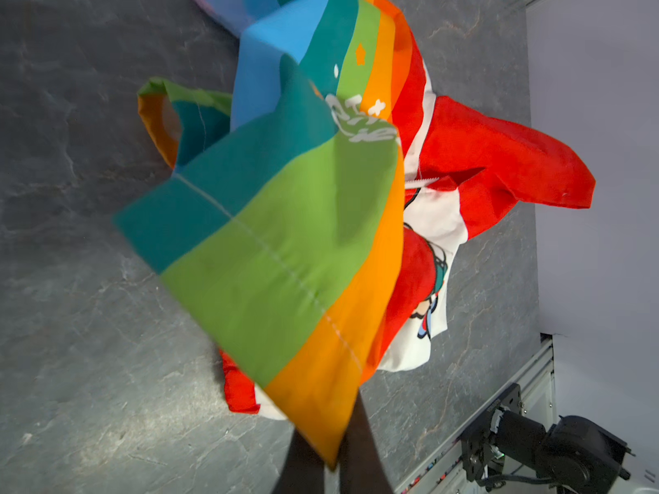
depth at point <93, 380>:
16.6cm.
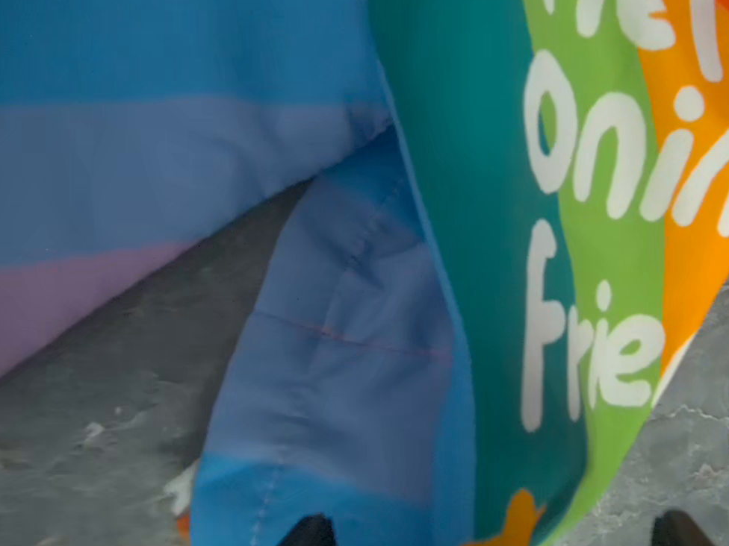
depth at point <134, 118>:
12.9cm.
